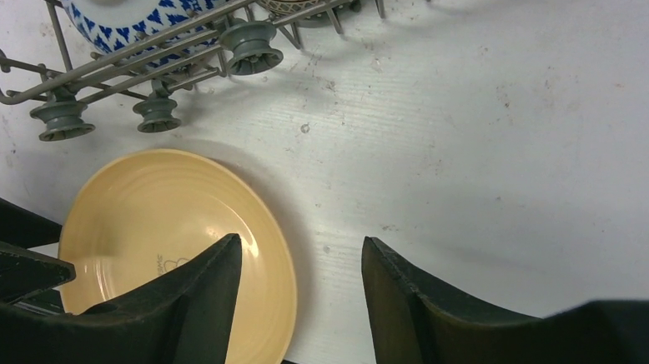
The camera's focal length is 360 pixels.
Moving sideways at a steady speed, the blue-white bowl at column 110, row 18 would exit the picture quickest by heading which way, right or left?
left
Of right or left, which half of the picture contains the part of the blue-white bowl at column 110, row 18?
left
